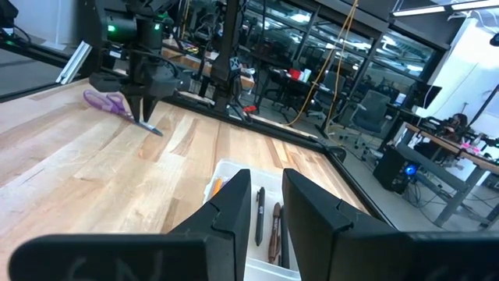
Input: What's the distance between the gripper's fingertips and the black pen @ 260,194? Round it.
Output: 14 in
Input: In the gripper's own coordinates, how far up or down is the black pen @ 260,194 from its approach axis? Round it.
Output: down: 8 in
